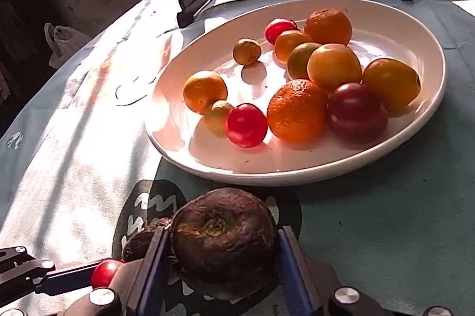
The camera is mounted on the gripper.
How far is the orange-yellow fruit located at (205, 87) from me, looking through this camera, in meters? Number only.
0.252

Would you mind estimating how wide the orange located at (295, 113) is, in meters? Number only.
0.039

Would the dark brown wrinkled fruit located at (226, 230) make it through a 0.02 meters-wide passage? Return a boolean.
false

Tell me: the white plate located at (384, 31) or the orange located at (295, 113), which is nearer the camera?
orange

How distant is the orange located at (295, 113) from the orange-yellow fruit located at (205, 87), in meters? Number only.
0.086

